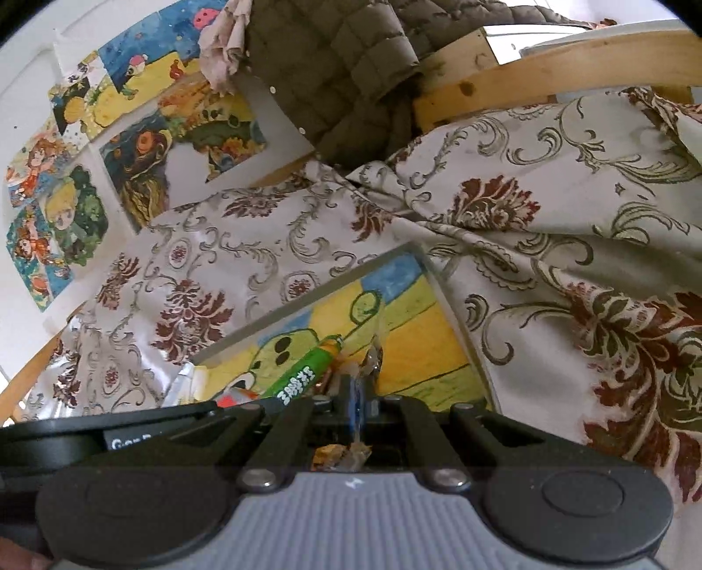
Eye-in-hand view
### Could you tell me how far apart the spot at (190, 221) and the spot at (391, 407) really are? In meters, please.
~0.685 meters

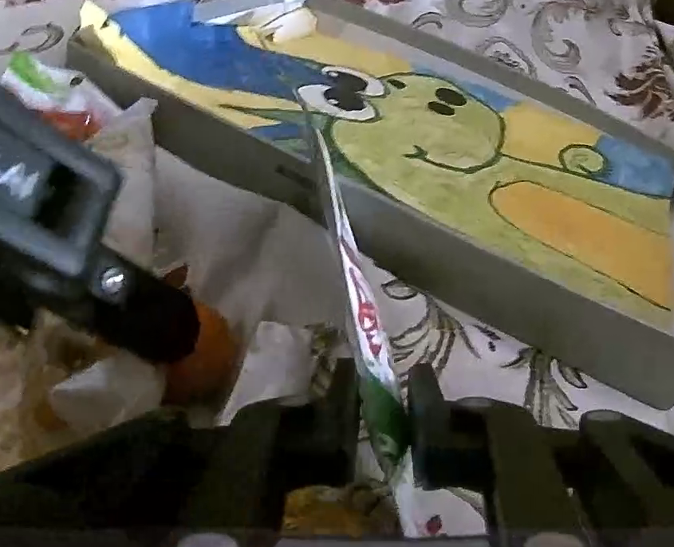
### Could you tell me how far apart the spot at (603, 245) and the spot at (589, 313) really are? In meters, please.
~0.119 meters

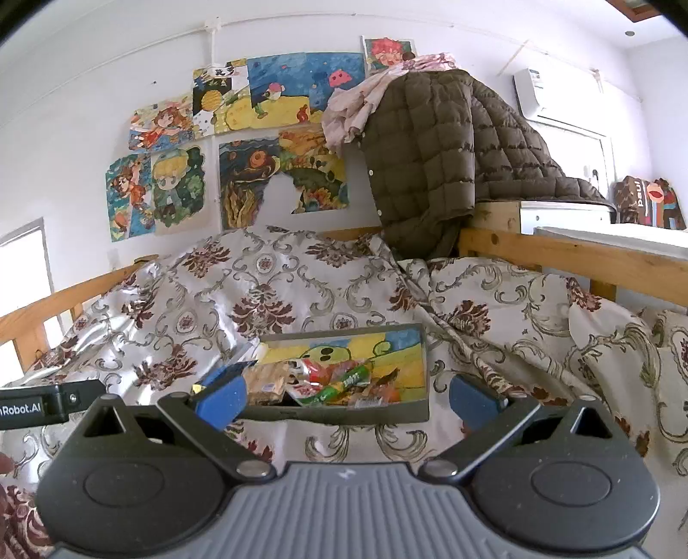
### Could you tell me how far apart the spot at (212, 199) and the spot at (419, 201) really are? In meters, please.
~0.825 meters

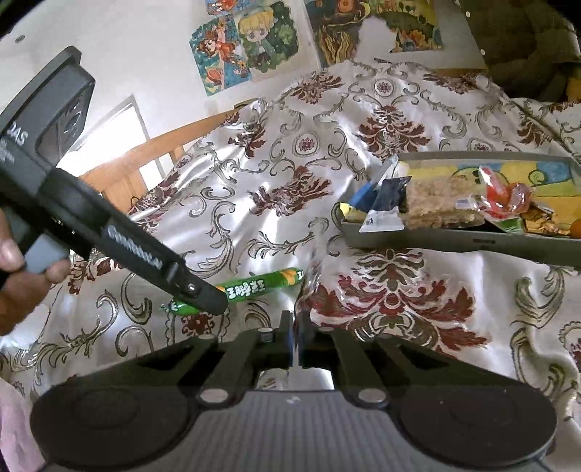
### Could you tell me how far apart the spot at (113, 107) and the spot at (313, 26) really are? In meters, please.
~1.267 meters

